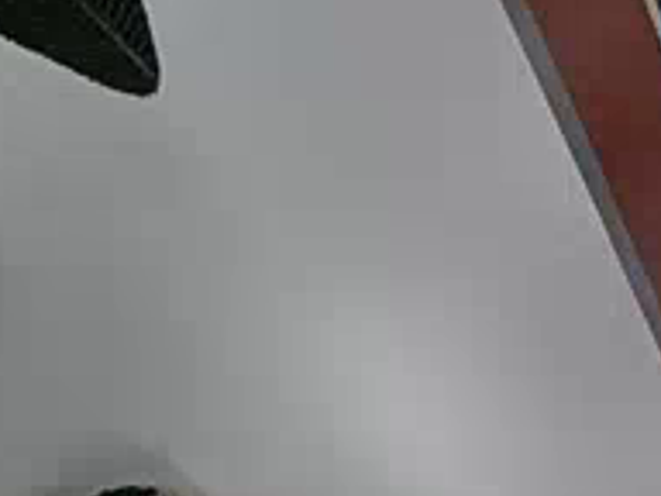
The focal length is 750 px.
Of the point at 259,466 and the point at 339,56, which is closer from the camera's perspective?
the point at 259,466

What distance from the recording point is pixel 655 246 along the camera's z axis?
2393 mm

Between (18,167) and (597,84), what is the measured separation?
7.455ft

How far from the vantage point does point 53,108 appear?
267 millimetres

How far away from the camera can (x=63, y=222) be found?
10.31 inches

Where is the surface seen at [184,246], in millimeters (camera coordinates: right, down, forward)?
(-52, 0, 289)

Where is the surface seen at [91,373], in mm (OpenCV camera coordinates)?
(-77, 42, 258)

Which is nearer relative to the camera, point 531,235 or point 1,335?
point 1,335

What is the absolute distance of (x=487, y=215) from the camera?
0.415 metres

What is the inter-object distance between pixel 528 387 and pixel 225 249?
20.8 cm

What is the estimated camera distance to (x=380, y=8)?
0.384 metres

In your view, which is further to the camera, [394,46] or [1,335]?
[394,46]

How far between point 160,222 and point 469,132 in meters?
0.201

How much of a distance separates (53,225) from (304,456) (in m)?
0.130

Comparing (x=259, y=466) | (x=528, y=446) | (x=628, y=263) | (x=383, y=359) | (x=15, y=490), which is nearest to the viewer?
(x=15, y=490)

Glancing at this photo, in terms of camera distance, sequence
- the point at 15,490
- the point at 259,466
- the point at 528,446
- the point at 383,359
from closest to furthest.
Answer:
the point at 15,490, the point at 259,466, the point at 383,359, the point at 528,446

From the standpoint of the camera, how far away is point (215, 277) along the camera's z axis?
0.968 ft

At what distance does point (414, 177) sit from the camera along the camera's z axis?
38.0cm

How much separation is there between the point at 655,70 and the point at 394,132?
2.599 m

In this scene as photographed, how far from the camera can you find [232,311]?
297 mm

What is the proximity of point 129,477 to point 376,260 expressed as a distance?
0.485 ft

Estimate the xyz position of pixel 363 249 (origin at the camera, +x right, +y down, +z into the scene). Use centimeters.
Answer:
(1.6, 0.1, 34.8)

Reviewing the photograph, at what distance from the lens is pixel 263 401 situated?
0.298 m
